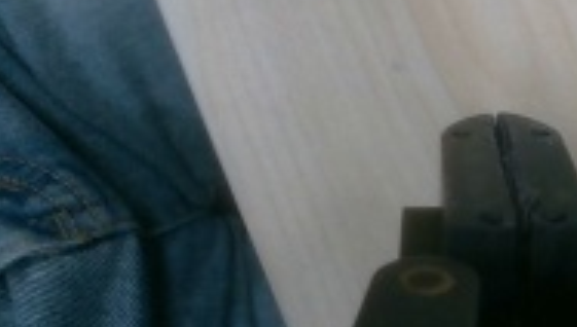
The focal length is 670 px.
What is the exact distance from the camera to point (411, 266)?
2.89 inches

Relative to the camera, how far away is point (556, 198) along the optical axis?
0.077 meters

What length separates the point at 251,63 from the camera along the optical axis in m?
0.143

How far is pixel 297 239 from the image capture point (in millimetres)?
142

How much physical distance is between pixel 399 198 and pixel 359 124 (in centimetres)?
1.7

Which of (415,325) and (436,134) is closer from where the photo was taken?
(415,325)

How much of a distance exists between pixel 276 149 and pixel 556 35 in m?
0.061

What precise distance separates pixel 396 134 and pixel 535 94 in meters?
0.028

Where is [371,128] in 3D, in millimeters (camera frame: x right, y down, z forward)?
(17, -7, 134)

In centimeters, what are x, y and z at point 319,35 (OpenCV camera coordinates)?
(0.7, -2.6, 13.7)

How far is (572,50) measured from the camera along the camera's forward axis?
0.386 feet

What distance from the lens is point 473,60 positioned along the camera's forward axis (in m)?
0.125

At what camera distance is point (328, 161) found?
0.138m

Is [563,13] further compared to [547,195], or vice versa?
[563,13]

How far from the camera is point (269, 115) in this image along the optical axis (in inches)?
5.60

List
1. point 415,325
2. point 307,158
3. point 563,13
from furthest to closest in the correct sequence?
1. point 307,158
2. point 563,13
3. point 415,325

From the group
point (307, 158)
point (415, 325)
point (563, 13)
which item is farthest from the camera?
point (307, 158)

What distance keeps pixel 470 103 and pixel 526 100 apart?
0.011 meters

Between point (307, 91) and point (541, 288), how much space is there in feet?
0.249

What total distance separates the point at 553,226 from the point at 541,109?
0.055 metres

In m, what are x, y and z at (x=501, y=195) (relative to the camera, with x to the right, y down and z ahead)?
(0.026, 0.004, 0.079)

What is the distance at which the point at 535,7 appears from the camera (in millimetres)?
120
